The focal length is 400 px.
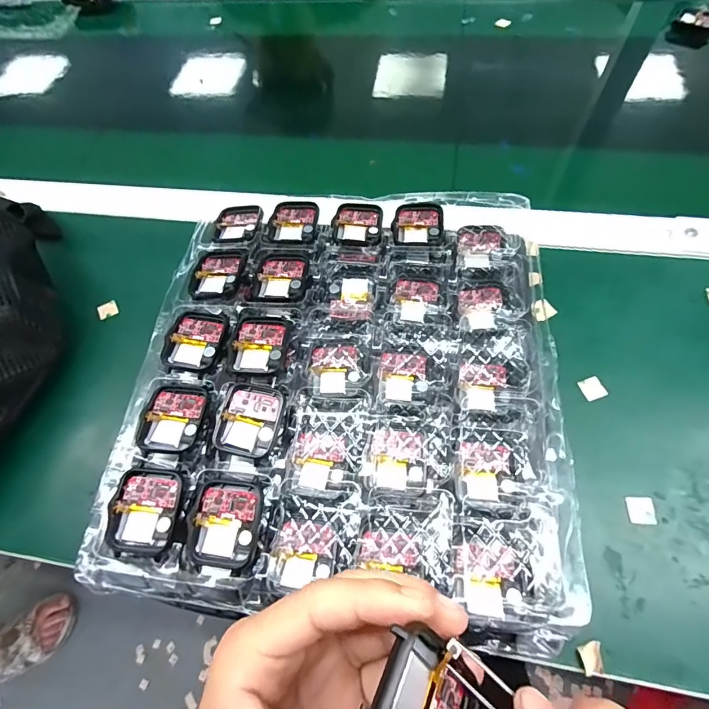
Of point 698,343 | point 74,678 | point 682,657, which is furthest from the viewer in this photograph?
point 74,678

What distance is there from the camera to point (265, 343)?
26.6 centimetres

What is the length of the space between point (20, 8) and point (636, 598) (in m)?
1.084

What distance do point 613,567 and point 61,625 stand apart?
1065mm

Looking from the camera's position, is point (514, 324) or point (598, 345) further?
point (598, 345)

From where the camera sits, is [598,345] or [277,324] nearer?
[277,324]

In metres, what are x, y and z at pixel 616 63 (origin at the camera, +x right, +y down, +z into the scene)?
(0.390, -0.432, 0.596)

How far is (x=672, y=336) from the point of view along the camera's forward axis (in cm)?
30.2

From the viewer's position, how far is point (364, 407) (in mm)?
251

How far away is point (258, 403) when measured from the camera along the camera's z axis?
0.247 m

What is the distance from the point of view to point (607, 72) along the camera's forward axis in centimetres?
60.9

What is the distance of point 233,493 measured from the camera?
223mm

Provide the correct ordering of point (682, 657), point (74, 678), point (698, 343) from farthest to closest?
point (74, 678) > point (698, 343) > point (682, 657)

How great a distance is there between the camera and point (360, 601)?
144mm

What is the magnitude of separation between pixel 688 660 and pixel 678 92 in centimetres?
141.3

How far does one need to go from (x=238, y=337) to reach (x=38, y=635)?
0.972m

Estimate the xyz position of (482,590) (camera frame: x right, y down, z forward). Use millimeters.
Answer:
(66, 122, 206)

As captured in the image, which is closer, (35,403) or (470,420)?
(470,420)

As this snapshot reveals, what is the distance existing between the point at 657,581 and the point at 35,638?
1091 mm

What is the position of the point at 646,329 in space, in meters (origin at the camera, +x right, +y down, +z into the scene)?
(0.223, -0.019, 0.306)

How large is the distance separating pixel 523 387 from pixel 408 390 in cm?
7.0

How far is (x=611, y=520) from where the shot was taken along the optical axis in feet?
0.821

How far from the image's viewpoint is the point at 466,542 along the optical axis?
0.691ft
